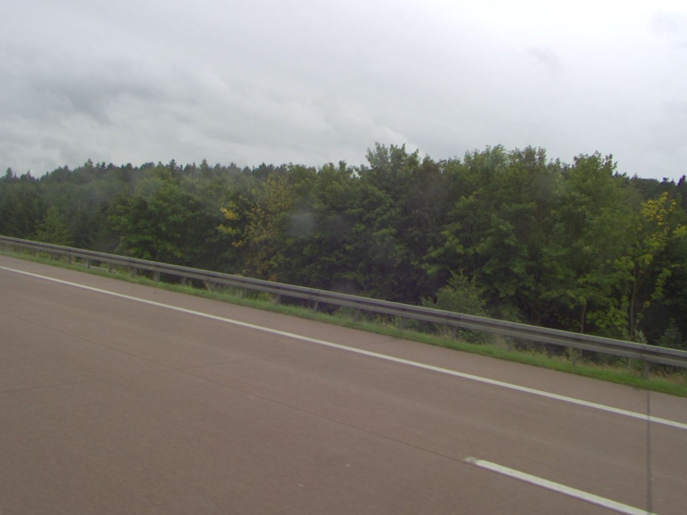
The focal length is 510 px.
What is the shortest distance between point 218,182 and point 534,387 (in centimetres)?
5826

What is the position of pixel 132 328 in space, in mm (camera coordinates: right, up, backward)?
(-3541, -1141, -8520)

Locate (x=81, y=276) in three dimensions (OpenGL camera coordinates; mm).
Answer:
(-8640, -608, -16757)

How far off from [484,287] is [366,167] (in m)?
20.2

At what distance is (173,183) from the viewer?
6193cm

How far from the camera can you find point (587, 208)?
34711mm

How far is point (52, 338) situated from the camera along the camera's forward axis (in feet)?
22.6

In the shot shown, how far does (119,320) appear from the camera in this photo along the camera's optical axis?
9.08 m

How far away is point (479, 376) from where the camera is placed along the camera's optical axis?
8.41 m

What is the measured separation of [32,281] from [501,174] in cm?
3274

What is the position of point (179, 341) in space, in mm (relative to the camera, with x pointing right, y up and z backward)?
(-2557, -1263, -7921)

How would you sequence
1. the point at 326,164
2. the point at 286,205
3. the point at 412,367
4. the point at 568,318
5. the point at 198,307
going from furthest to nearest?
the point at 286,205 > the point at 326,164 > the point at 568,318 > the point at 198,307 > the point at 412,367

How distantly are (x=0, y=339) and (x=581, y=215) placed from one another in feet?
126

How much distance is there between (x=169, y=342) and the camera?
307 inches

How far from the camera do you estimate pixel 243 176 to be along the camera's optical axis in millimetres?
53792

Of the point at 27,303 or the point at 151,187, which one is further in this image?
the point at 151,187

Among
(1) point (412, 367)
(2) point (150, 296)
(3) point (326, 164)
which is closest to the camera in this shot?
(1) point (412, 367)

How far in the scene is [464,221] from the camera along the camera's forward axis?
4029 centimetres

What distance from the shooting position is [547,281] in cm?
4058

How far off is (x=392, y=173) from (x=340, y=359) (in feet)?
129

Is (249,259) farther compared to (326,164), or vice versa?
(249,259)

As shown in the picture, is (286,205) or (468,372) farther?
(286,205)

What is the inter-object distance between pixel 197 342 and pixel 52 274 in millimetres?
10900
